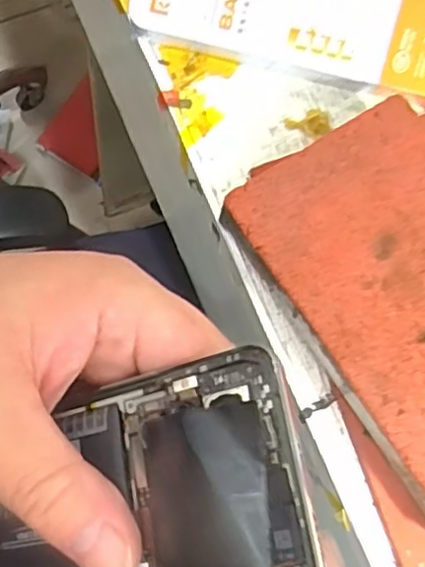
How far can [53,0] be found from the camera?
3.996ft

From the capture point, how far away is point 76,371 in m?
0.19

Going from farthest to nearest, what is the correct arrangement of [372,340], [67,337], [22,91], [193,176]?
[22,91] → [193,176] → [372,340] → [67,337]

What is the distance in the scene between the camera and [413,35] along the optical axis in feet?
1.09

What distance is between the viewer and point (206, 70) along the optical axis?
0.34 metres

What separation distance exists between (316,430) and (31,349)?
0.16m

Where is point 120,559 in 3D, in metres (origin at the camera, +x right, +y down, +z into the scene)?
(-0.024, 0.072, 0.160)

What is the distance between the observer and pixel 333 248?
0.955 ft

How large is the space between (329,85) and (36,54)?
3.342ft

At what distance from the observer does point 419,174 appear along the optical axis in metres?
0.30

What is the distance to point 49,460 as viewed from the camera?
164mm

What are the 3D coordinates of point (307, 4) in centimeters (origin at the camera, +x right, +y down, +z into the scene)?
(4.3, -13.2, 33.2)

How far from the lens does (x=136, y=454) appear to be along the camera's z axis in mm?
180

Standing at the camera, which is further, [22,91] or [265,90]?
[22,91]

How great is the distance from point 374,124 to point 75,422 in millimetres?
199

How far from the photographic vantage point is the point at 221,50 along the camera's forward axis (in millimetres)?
338

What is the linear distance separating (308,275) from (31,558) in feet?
0.54

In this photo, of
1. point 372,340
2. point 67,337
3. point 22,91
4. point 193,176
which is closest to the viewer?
point 67,337

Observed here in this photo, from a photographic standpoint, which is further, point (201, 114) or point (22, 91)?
point (22, 91)

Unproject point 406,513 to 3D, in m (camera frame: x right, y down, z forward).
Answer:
(0.085, 0.102, 0.289)

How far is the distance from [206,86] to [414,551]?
243 mm

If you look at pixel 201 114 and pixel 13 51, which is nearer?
pixel 201 114

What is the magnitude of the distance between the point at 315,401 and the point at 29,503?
0.17 m
